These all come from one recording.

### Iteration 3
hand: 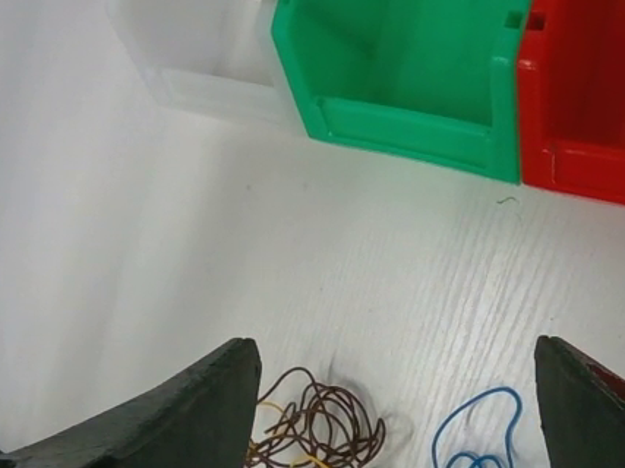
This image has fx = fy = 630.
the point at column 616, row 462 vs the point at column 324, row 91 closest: The point at column 616, row 462

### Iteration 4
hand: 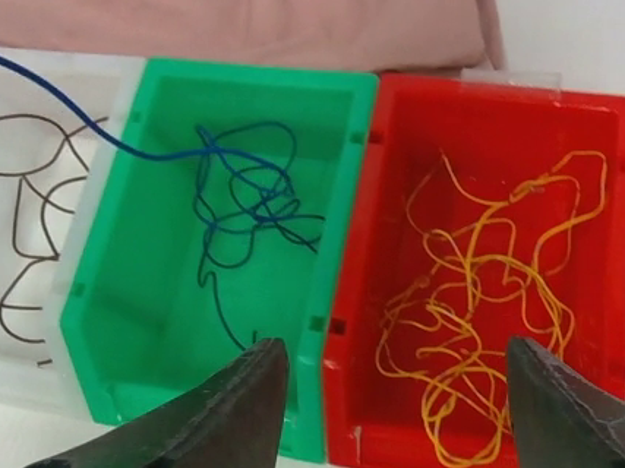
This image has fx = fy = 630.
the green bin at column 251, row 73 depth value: 322 mm
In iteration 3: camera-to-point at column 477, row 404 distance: 311 mm

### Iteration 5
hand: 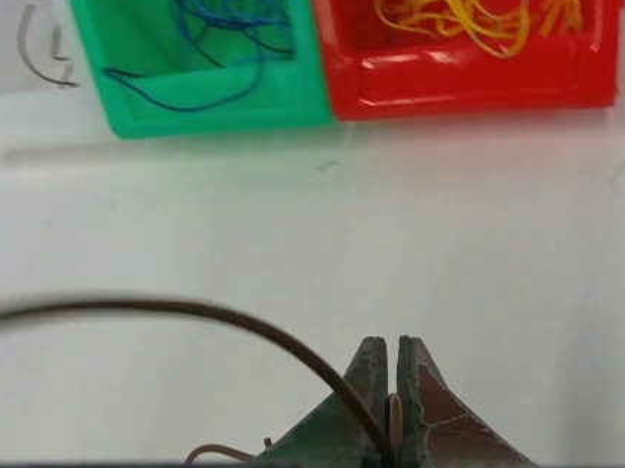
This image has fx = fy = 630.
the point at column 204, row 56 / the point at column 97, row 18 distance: 67 mm
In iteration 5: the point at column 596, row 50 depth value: 230 mm
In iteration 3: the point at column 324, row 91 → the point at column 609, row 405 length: 262 mm
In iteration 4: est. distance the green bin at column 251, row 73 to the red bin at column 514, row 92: 128 mm
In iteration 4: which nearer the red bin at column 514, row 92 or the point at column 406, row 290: The red bin at column 514, row 92
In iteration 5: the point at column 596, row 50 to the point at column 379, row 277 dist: 125 mm
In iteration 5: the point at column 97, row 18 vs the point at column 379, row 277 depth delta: 46 mm
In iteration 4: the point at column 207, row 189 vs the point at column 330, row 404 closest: The point at column 330, row 404
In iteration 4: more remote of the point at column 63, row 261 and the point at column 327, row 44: The point at column 327, row 44
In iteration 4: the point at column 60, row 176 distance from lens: 413 mm
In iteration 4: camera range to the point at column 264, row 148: 383 mm
